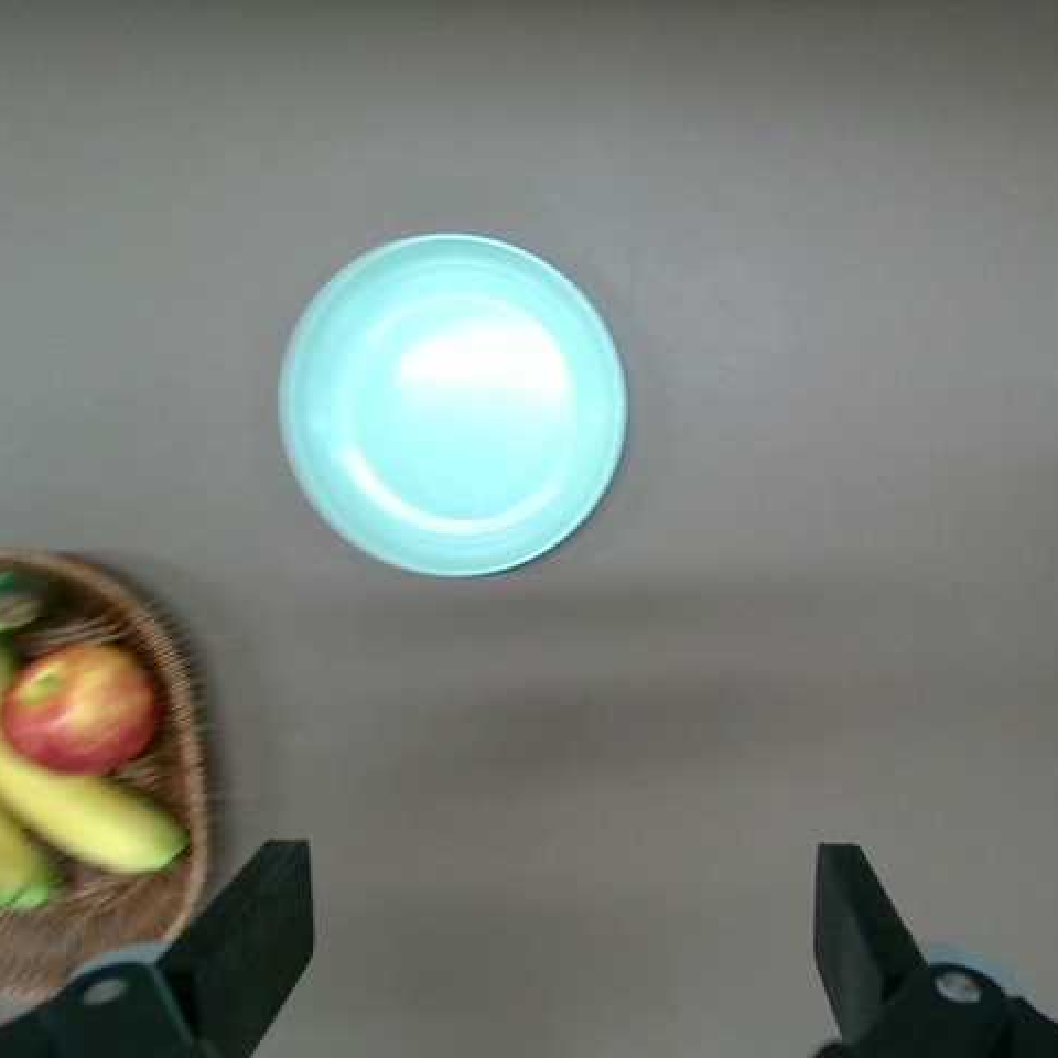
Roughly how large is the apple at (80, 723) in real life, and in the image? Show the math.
Physical size ≈ 7.1 cm
Endpoints: (80, 644), (80, 772)
Apparent size = 772 - 644 = 128 px
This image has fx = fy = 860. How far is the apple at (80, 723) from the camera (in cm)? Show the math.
Depth = focal length * physical size / apparent size = 860 * 7.1 / 128 = 47.7 cm
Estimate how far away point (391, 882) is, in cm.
55.4
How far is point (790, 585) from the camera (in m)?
0.540
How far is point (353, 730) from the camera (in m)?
0.542
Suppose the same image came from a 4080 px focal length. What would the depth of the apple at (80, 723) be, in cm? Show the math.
Depth = focal length * physical size / apparent size = 4080 * 7.1 / 128 = 226.3 cm
